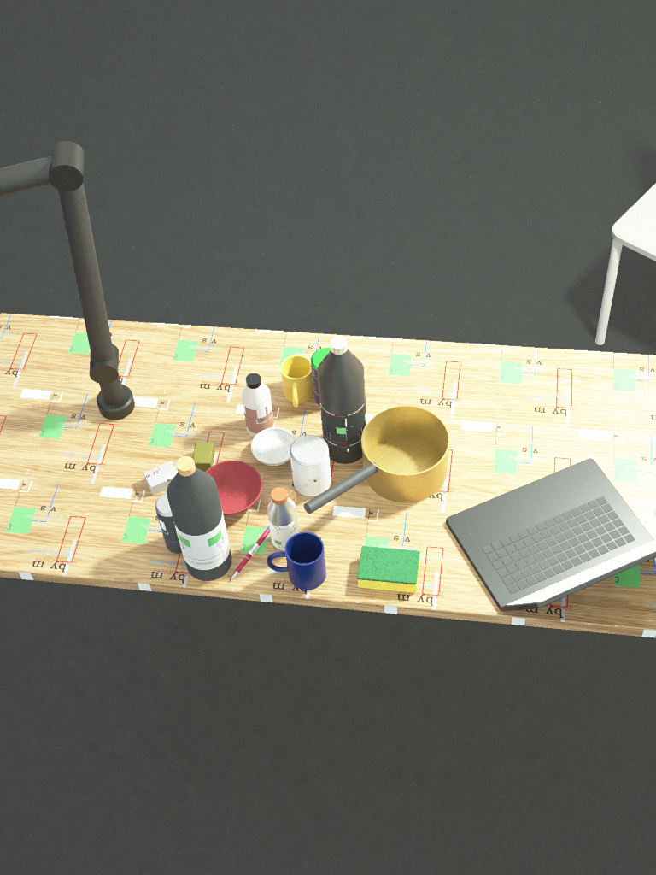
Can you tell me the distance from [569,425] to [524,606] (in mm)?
522

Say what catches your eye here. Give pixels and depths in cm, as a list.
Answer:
- bottle (282, 519): 224.2 cm
- bowl (236, 485): 243.1 cm

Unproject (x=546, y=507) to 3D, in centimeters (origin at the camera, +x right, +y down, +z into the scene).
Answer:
(41.6, 13.3, 235.2)

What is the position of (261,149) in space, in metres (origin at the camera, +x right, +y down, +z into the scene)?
(-0.239, -1.039, 4.443)

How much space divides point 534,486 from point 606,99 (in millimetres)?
2586

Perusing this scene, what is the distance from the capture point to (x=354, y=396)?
2300 millimetres

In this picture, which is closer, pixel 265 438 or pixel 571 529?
pixel 571 529

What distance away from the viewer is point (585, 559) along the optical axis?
2276mm

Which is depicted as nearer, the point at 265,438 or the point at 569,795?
the point at 265,438

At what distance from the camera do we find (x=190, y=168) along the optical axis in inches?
173.14

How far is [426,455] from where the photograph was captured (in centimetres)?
245.2

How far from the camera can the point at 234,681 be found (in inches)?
124.36

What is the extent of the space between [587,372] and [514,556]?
19.41 inches

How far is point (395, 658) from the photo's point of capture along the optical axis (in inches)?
124.97

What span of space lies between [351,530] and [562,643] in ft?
3.45

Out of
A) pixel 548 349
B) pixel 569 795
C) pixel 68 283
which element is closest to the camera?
pixel 548 349

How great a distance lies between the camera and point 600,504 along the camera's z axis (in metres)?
2.35

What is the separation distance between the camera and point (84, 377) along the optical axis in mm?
2632
